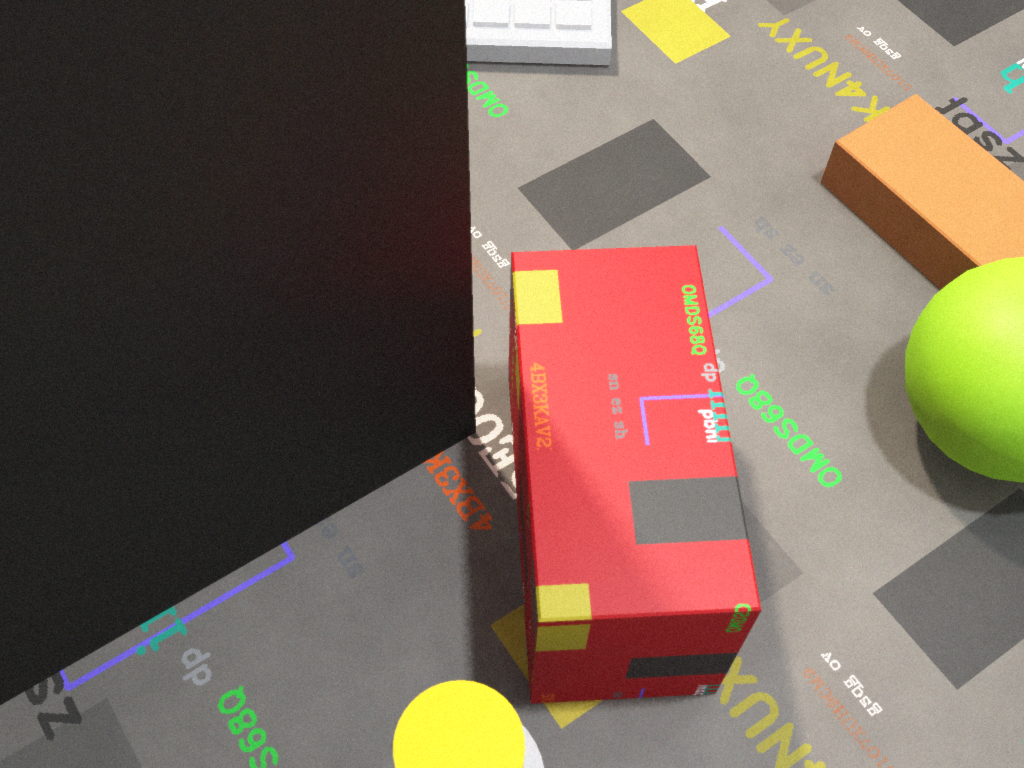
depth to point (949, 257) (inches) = 18.3
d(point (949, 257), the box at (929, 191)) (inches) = 1.1
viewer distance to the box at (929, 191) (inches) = 18.6
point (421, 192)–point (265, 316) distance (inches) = 2.1
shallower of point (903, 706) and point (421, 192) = point (421, 192)
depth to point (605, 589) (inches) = 12.8
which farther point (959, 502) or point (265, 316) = point (959, 502)
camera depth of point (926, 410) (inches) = 16.2
